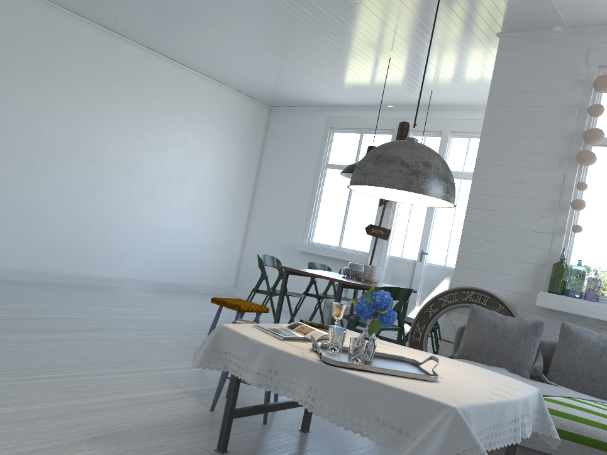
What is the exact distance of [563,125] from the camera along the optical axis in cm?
514

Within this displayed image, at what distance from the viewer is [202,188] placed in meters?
9.72

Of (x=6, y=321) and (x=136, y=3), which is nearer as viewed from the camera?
(x=6, y=321)

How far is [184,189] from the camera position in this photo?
370 inches

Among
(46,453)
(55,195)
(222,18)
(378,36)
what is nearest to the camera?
(46,453)

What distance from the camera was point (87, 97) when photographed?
310 inches

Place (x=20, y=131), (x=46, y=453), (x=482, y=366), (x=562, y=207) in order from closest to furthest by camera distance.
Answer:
(x=46, y=453) → (x=482, y=366) → (x=562, y=207) → (x=20, y=131)

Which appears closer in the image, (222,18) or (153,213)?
(222,18)

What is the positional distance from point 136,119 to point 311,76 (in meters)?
2.73

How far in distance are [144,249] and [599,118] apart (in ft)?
21.8

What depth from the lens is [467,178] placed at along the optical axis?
817cm

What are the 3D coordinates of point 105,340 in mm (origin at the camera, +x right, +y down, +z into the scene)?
(-1819, 1040, 5123)

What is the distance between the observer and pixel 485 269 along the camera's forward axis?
538 cm

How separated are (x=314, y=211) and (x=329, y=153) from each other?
1061 mm

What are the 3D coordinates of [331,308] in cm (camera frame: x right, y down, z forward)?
(42, 122, 840)

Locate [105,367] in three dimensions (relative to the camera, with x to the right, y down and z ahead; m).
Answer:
(-1.52, 1.08, 4.27)

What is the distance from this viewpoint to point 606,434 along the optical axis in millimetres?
3373

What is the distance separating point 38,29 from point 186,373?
17.2 ft

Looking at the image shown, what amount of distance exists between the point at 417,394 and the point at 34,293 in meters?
5.78

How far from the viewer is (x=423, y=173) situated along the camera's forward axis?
2.81 metres

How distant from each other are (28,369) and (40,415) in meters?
0.87

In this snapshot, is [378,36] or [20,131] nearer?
[378,36]

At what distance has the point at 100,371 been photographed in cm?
415
